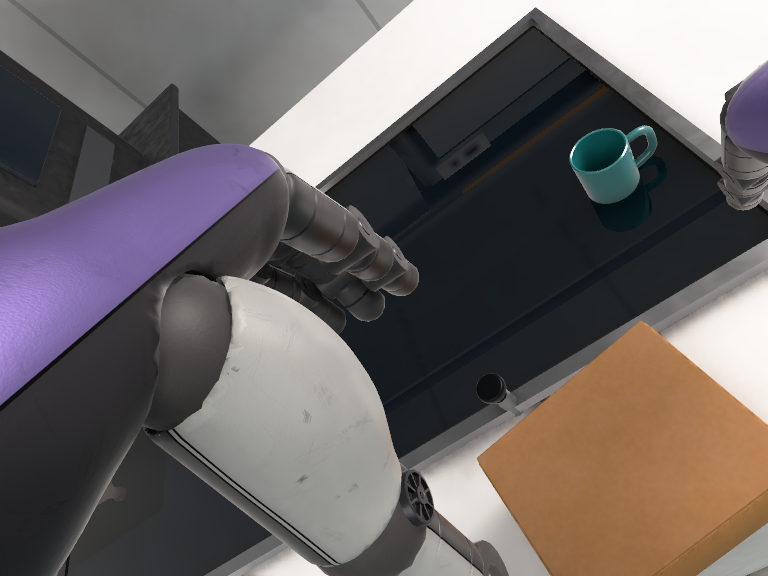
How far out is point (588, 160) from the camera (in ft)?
2.468

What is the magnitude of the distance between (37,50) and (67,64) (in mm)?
128

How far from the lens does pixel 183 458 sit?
5.13 inches

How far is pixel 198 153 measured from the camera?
0.574ft

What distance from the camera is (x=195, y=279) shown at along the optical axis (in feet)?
0.437

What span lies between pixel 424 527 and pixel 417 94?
43.80 inches

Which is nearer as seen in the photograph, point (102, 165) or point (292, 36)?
point (102, 165)

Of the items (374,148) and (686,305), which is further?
(374,148)

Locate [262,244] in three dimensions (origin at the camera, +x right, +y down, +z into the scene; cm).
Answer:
(-4.0, -1.4, 17.8)

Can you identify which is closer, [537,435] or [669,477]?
[669,477]

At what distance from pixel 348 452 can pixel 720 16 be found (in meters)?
0.943

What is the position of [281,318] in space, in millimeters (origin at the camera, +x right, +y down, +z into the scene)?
(-26, 8, 134)

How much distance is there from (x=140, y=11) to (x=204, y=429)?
9.730 ft

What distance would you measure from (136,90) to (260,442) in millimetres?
3106

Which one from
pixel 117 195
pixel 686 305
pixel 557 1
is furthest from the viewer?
pixel 557 1

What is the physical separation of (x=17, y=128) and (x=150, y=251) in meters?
1.700

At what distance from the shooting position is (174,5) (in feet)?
8.358

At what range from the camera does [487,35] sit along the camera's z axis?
1113 mm

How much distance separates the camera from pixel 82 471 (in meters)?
0.092

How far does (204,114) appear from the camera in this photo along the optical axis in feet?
9.667

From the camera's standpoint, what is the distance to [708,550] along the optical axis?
0.458 meters

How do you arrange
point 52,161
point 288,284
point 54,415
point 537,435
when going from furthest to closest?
point 52,161 > point 537,435 > point 288,284 > point 54,415

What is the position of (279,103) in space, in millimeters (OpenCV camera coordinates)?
(-587, -1037, 3013)
